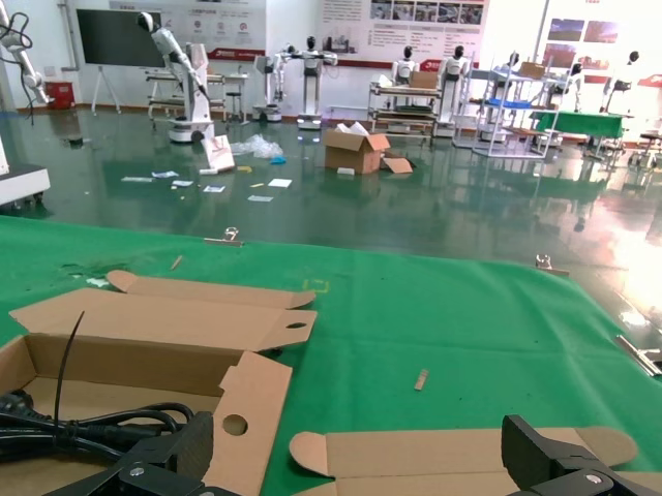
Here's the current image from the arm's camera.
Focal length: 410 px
the point at (609, 226) depth (from camera):
3.11 metres.
the point at (220, 95) depth:
6.08 metres.
distant one of the point at (321, 42), the point at (231, 338):
The point at (321, 42).
